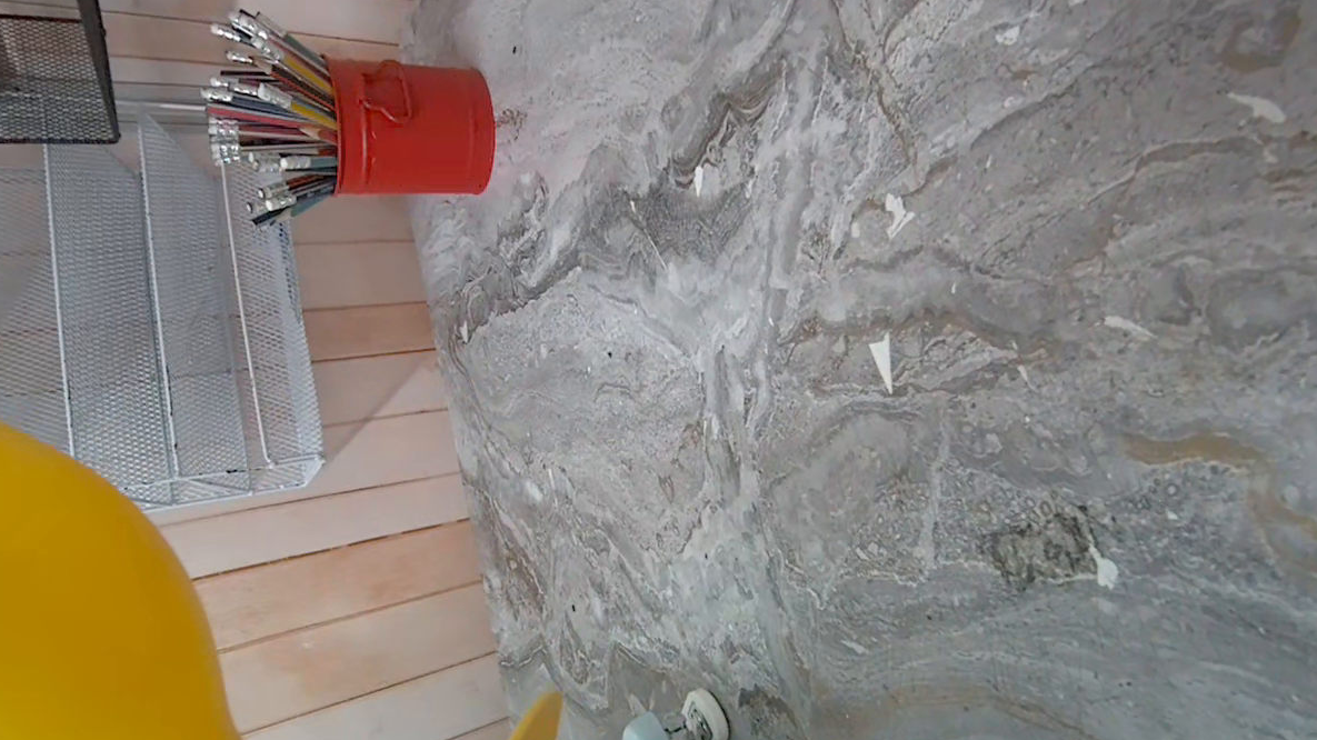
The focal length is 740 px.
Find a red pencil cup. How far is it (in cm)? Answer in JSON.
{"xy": [416, 117], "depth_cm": 54.0}
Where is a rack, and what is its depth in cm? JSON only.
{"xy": [75, 283], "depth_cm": 61.5}
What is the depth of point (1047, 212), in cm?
21.5
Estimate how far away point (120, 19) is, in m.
0.694
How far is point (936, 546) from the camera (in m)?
0.262
